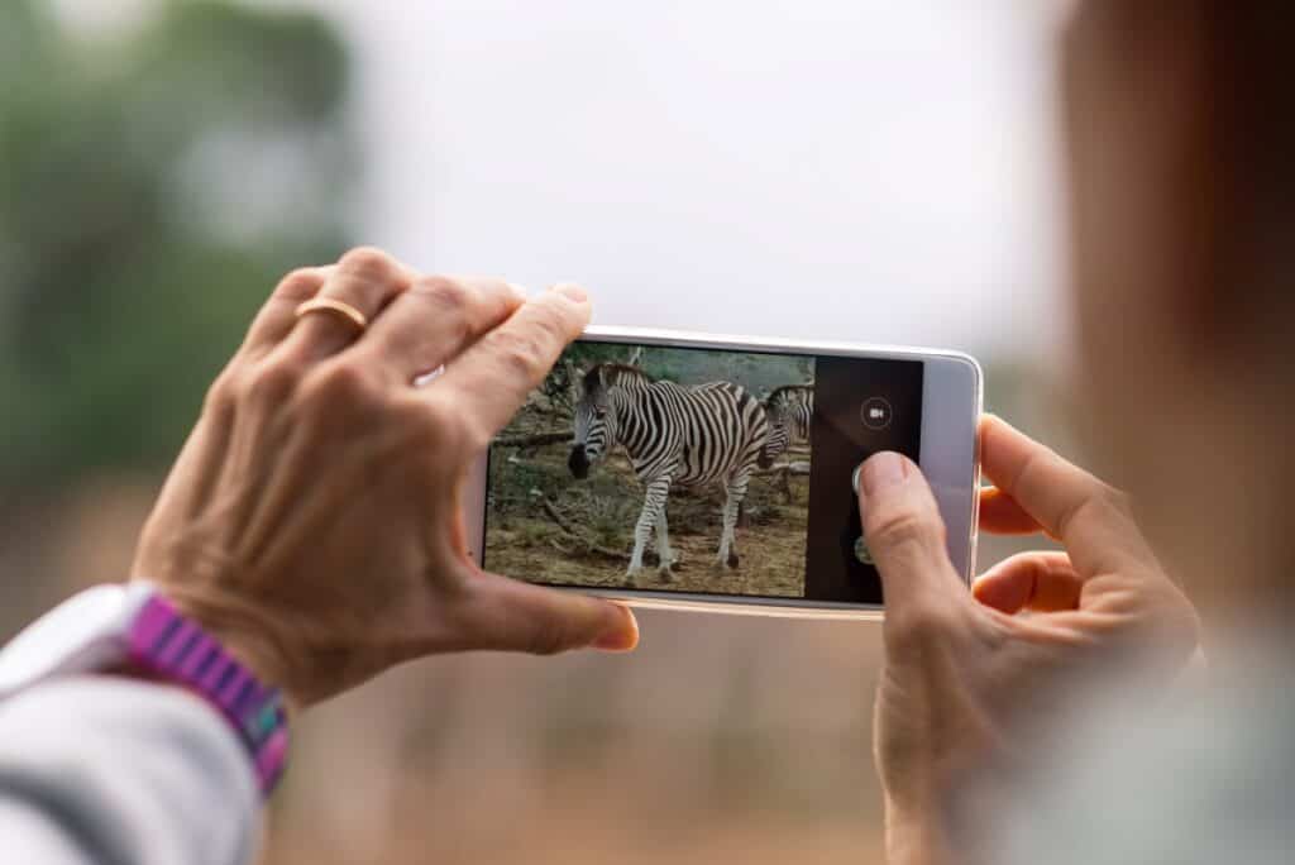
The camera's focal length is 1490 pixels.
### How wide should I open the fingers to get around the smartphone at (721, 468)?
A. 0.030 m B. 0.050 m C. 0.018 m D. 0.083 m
D

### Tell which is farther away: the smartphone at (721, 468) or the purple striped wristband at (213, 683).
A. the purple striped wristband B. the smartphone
B

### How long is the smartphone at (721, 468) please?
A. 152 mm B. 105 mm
A

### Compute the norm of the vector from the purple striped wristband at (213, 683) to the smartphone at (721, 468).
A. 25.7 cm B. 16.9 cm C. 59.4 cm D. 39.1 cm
B

